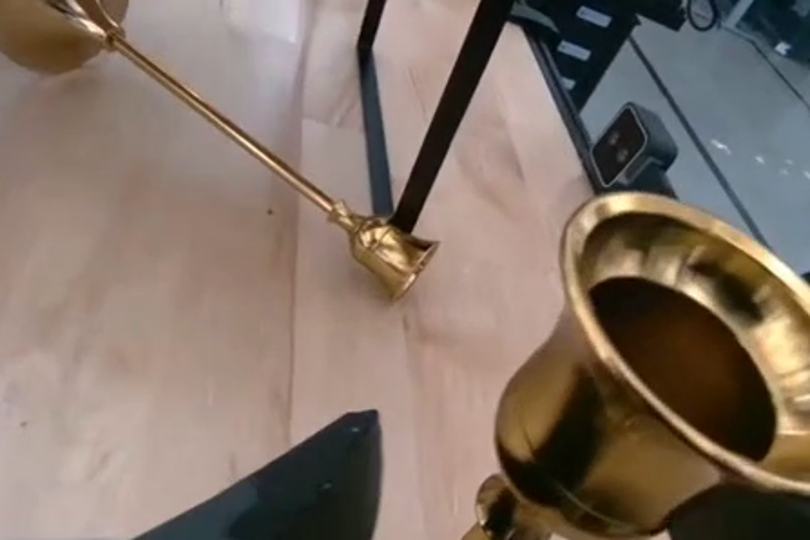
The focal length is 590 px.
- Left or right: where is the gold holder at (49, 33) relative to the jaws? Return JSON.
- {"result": "left"}
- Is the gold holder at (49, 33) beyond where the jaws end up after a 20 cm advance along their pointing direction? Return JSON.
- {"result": false}
